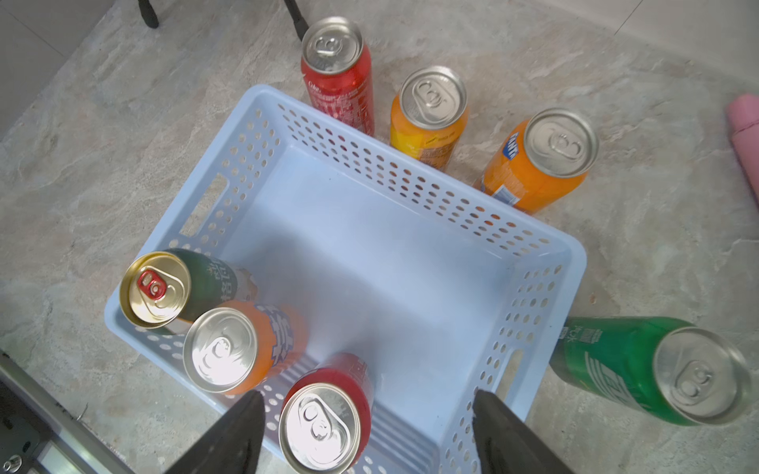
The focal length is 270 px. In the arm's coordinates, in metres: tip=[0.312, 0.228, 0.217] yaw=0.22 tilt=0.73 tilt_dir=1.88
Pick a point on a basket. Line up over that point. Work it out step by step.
Basket: at (428, 280)
Spot straight below the gripper: (382, 353)
Error right in the image ≈ 0.051 m
Error up in the image ≈ 0.074 m
Image right, in the arm's axes = (cos(yaw), sin(yaw)) = (cos(0.22), sin(0.22)) = (0.976, 0.218)
Image up, in the arm's axes = (-sin(yaw), cos(yaw)) = (-0.218, 0.976)
Move = error right * image right + error up * image up = 0.051 * (0.976, 0.218) + 0.074 * (-0.218, 0.976) = (0.034, 0.083) m
New position = tip + move = (0.312, 0.228) + (0.034, 0.083) = (0.346, 0.311) m
Distance to move = sqrt(0.034^2 + 0.083^2) = 0.090 m
Lined up already (within 0.02 m)? 0.090 >= 0.02, so no
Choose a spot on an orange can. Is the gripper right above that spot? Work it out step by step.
Orange can: at (541, 163)
Spot straight below the gripper: (382, 353)
Error right in the image ≈ 0.124 m
Error up in the image ≈ 0.139 m
Image right, in the arm's axes = (cos(yaw), sin(yaw)) = (cos(0.22), sin(0.22)) = (0.976, 0.218)
Image up, in the arm's axes = (-sin(yaw), cos(yaw)) = (-0.218, 0.976)
Move = error right * image right + error up * image up = 0.124 * (0.976, 0.218) + 0.139 * (-0.218, 0.976) = (0.091, 0.163) m
New position = tip + move = (0.312, 0.228) + (0.091, 0.163) = (0.403, 0.391) m
Distance to move = sqrt(0.091^2 + 0.163^2) = 0.187 m
Lined up (within 0.02 m)? 0.187 >= 0.02, so no
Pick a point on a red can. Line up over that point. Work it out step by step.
Red can: at (336, 61)
Spot straight below the gripper: (382, 353)
Error right in the image ≈ -0.037 m
Error up in the image ≈ 0.237 m
Image right, in the arm's axes = (cos(yaw), sin(yaw)) = (cos(0.22), sin(0.22)) = (0.976, 0.218)
Image up, in the arm's axes = (-sin(yaw), cos(yaw)) = (-0.218, 0.976)
Move = error right * image right + error up * image up = -0.037 * (0.976, 0.218) + 0.237 * (-0.218, 0.976) = (-0.088, 0.223) m
New position = tip + move = (0.312, 0.228) + (-0.088, 0.223) = (0.224, 0.451) m
Distance to move = sqrt((-0.088)^2 + 0.223^2) = 0.240 m
Lined up already (within 0.02 m)? 0.240 >= 0.02, so no
